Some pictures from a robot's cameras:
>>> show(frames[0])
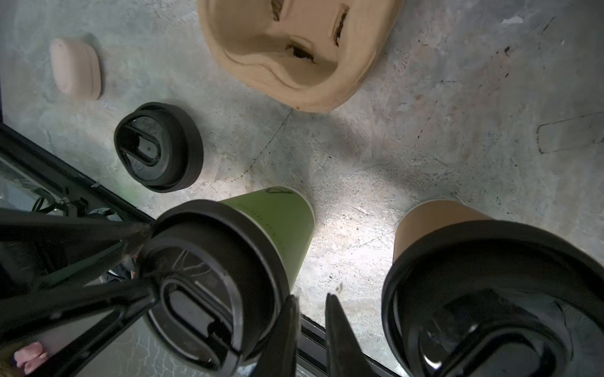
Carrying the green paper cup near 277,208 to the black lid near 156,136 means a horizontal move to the left in the frame.
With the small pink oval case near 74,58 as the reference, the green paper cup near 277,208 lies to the right in the picture.
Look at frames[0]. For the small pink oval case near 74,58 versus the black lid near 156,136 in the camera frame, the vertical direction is up.
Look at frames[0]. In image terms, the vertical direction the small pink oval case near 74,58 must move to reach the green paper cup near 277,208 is down.
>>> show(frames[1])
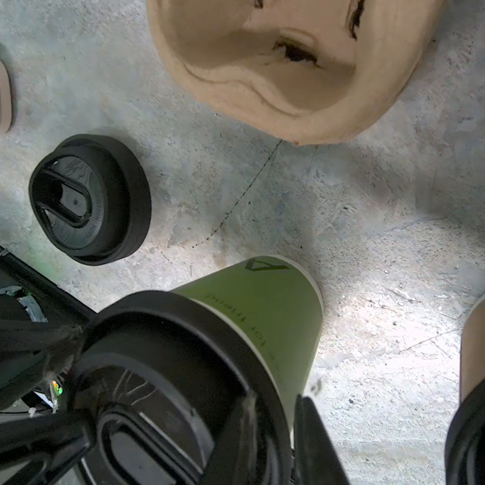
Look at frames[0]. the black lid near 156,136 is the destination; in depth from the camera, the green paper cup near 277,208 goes farther
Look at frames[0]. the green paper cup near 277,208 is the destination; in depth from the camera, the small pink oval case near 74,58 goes closer
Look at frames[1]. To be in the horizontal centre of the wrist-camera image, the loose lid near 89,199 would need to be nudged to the right.
